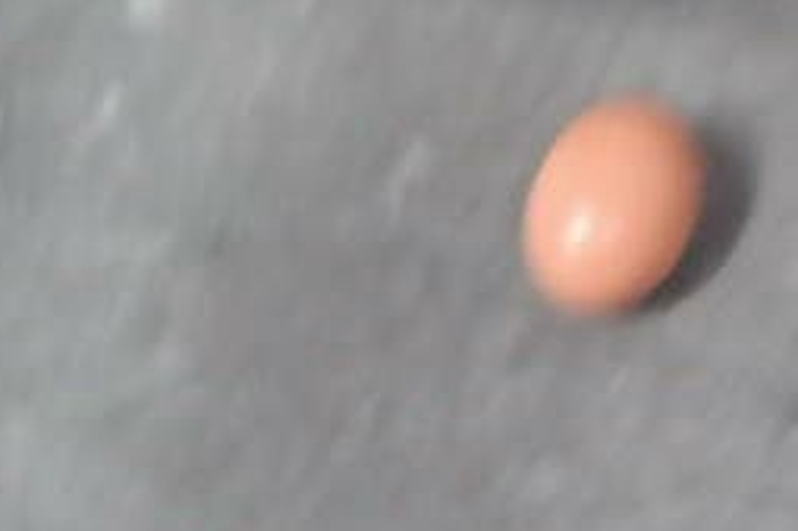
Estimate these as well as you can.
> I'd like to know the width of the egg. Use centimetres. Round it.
4
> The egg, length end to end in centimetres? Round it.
6
